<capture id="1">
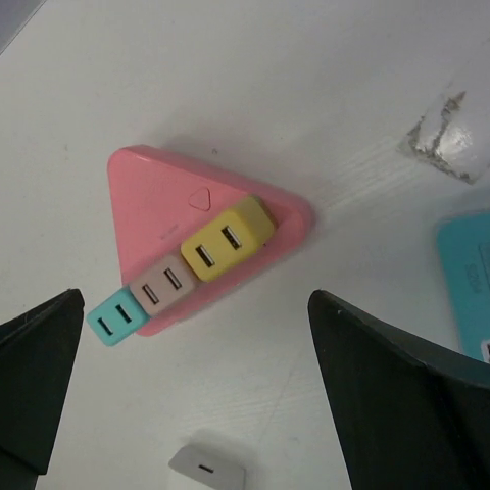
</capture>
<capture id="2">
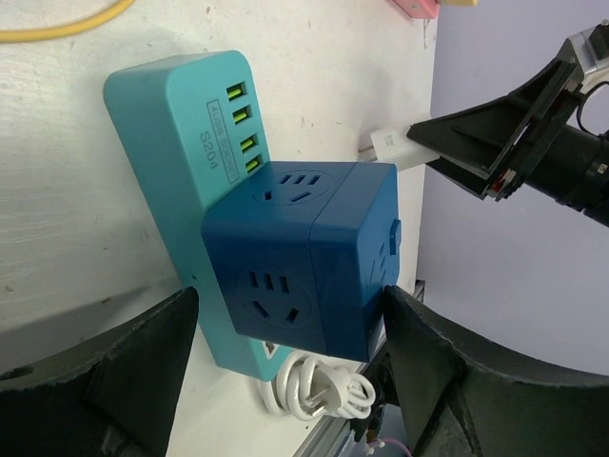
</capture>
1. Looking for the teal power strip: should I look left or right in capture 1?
right
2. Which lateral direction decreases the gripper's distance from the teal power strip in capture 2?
left
